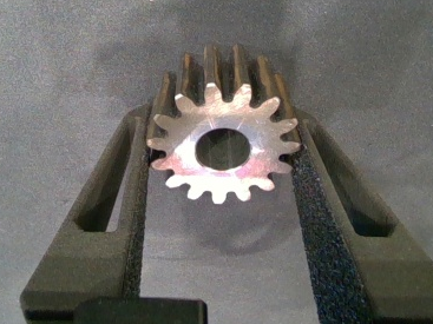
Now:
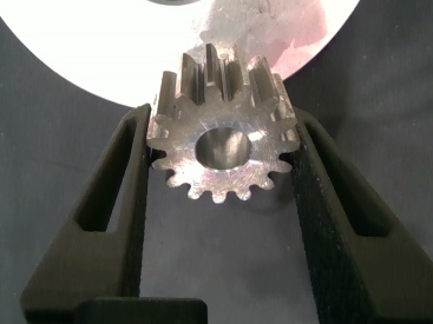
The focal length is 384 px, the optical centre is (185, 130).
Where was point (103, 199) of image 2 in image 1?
on the gripper
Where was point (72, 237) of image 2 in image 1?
on the gripper
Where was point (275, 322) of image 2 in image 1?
hidden
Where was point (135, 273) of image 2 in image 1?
on the gripper
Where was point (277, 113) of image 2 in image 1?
moved
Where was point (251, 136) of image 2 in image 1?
moved
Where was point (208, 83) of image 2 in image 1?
moved
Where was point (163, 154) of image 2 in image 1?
on the gripper
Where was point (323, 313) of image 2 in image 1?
on the gripper
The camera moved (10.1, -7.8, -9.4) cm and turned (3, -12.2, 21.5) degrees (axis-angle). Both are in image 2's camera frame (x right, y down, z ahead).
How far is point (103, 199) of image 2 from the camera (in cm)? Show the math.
In image 1: it moves with the camera, so can't triangulate
Depth ~ 8.9 cm
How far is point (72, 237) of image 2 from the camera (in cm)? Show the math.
In image 1: it moves with the camera, so can't triangulate
Depth ~ 7.5 cm
